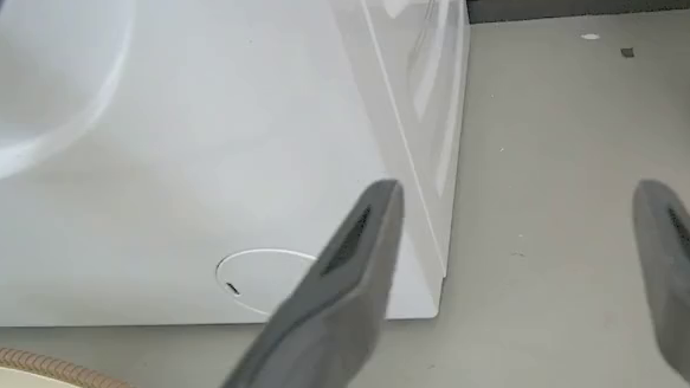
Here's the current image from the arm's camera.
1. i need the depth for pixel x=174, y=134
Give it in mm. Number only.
390
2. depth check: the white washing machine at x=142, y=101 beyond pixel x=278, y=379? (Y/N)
Y
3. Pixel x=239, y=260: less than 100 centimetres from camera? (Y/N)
Y
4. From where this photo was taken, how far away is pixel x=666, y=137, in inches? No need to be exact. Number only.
24
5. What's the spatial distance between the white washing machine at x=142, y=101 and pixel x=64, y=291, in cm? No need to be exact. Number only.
28
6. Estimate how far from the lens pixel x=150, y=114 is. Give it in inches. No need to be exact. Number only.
15
